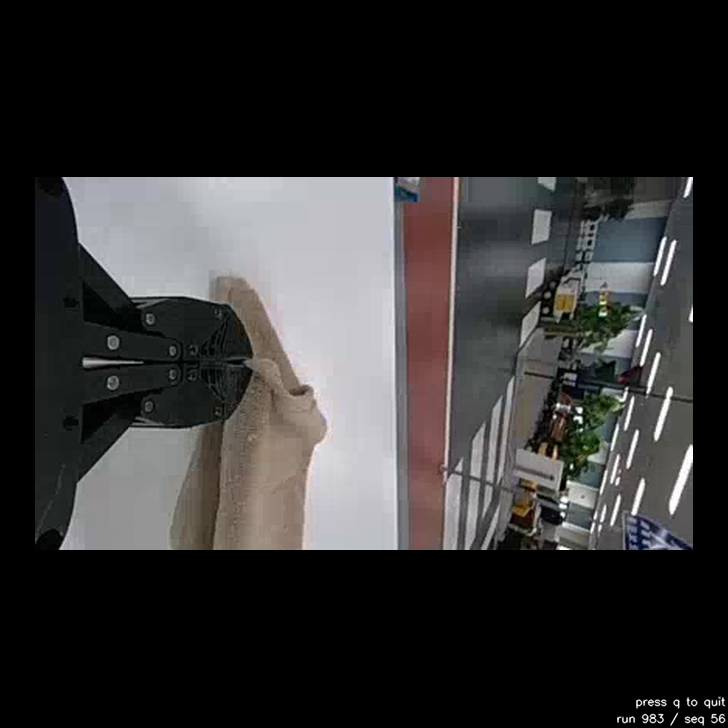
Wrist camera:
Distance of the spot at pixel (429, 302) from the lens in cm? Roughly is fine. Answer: 263
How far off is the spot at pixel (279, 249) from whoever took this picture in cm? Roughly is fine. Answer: 35
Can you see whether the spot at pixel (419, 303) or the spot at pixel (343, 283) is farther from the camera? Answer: spot at pixel (419, 303)
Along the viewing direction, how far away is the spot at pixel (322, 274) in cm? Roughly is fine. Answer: 41
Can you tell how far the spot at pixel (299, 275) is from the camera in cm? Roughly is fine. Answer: 38
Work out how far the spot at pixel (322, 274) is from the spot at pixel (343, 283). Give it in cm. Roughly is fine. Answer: 4
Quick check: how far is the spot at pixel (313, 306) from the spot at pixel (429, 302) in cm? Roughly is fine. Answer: 234
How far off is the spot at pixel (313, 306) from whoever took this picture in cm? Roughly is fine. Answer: 40
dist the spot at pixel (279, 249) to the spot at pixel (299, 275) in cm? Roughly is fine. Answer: 4
